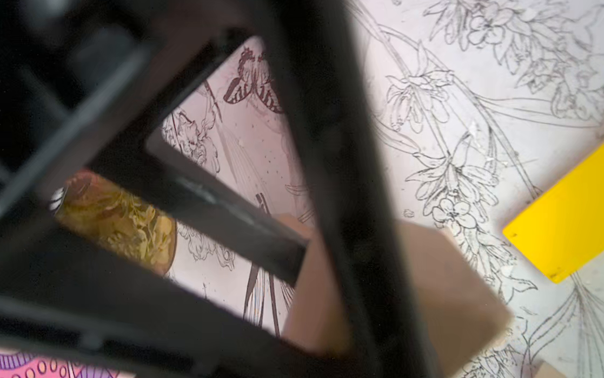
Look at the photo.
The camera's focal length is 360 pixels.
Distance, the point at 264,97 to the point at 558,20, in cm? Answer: ~21.2cm
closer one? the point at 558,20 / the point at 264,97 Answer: the point at 558,20
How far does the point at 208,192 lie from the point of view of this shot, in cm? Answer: ~8.4cm
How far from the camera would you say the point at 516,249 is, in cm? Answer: ~21.3cm
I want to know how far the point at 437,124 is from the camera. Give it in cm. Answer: ~23.2cm
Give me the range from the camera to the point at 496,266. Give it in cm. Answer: ~22.1cm
